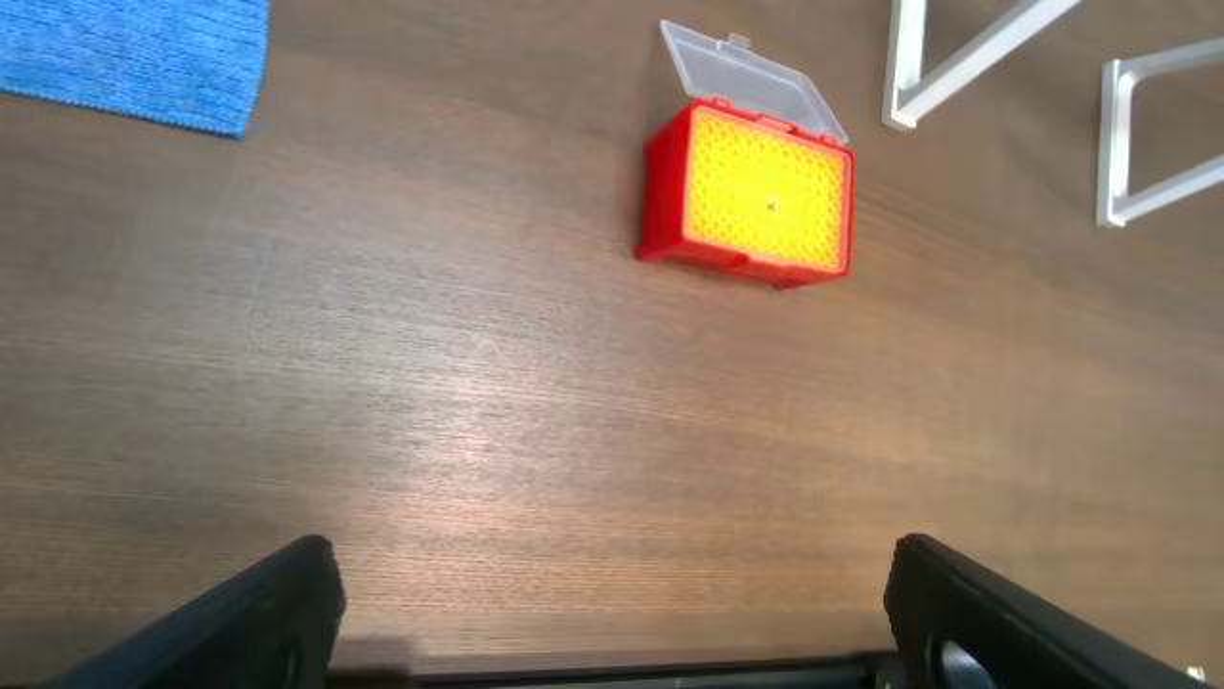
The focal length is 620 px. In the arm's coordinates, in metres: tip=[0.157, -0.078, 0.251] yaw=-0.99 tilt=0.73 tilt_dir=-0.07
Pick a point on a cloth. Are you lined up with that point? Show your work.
Cloth: pixel (155, 60)
Where the gripper would land if it went straight down: (398, 450)
Error right in the picture: about -0.122 m
Error up in the picture: about 0.186 m
Picture right, in the arm's axes = (cos(yaw), sin(yaw)) = (cos(-0.99), sin(-0.99)) = (0.549, -0.836)
Picture up, in the arm's axes = (-sin(yaw), cos(yaw)) = (0.836, 0.549)
Move = error right * picture right + error up * picture up = -0.122 * (0.549, -0.836) + 0.186 * (0.836, 0.549) = (0.089, 0.204) m
New position = tip + move = (0.157, -0.078) + (0.089, 0.204) = (0.246, 0.126) m
Distance to move = sqrt(0.089^2 + 0.204^2) = 0.223 m
Lined up (within 0.02 m)? 0.223 >= 0.02, so no
